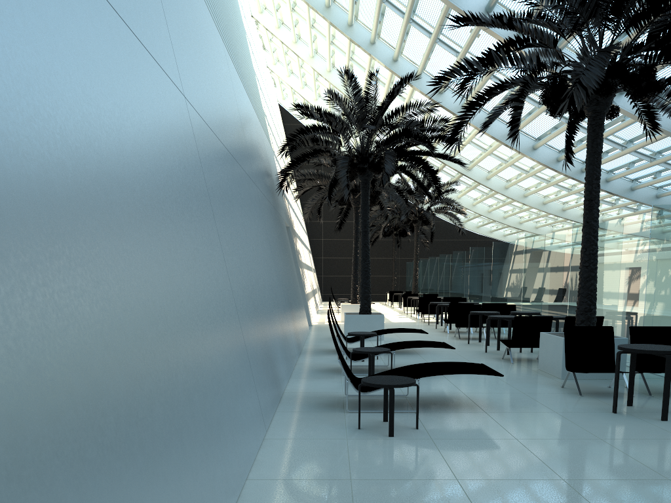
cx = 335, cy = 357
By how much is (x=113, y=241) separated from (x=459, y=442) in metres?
3.76

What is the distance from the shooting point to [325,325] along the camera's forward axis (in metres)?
19.2

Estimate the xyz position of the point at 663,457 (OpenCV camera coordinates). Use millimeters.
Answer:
(2856, 869, 4974)

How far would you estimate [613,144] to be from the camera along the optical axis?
1728 cm

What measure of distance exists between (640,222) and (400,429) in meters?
6.74

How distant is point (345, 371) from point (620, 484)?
10.3 ft

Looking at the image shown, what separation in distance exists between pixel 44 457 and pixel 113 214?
1.46m

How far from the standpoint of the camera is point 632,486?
14.0 feet

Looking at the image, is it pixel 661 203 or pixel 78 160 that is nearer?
pixel 78 160

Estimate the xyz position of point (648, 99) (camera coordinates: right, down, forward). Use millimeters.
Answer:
(5422, -4471, 9900)

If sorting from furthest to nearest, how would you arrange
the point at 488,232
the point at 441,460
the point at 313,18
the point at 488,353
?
the point at 488,232 → the point at 313,18 → the point at 488,353 → the point at 441,460

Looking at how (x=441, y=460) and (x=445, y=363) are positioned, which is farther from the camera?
(x=445, y=363)

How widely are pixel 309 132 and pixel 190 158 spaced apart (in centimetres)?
1002

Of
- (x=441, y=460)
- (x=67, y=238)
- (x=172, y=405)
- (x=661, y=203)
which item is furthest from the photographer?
(x=661, y=203)

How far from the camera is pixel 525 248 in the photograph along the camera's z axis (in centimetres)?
1418

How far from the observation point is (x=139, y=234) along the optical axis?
10.2 feet

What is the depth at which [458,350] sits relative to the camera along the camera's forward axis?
1241 centimetres

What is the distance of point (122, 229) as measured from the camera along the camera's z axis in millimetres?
2858

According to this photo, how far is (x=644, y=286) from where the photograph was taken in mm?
9652

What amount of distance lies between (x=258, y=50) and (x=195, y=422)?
990 inches

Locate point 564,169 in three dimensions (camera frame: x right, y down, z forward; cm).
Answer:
(809, -666, 2019)

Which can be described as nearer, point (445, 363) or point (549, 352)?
point (445, 363)

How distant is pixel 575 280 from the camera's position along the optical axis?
11475 mm
